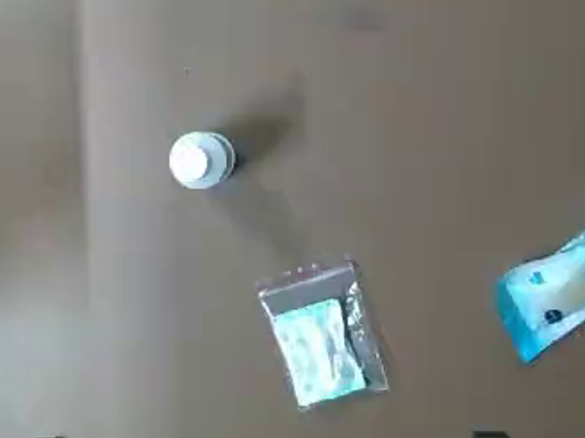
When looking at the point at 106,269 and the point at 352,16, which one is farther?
the point at 106,269

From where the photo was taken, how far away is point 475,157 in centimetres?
60.2

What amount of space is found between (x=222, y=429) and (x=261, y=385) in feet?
0.186

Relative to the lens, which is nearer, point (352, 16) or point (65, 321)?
point (352, 16)

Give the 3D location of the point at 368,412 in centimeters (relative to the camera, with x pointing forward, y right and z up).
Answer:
(63.6, 7.0, -17.7)

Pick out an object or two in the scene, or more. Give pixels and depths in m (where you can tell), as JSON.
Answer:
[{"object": "clear zip bag", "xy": [321, 335]}, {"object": "little white bottle", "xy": [200, 162], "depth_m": 0.524}]

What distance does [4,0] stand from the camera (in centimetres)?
61.0

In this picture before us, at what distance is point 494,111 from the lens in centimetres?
59.6

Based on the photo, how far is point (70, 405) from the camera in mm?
652

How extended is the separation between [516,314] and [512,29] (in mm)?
251

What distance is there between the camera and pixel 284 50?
1.971 ft

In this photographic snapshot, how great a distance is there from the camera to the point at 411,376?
62.9 cm

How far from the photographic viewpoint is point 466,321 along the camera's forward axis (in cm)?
62.0

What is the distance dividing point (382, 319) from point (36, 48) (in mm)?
392

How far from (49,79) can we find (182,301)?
0.762 ft

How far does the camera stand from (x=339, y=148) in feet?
1.996

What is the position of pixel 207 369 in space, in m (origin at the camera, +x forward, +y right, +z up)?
(0.640, -0.077, -0.138)
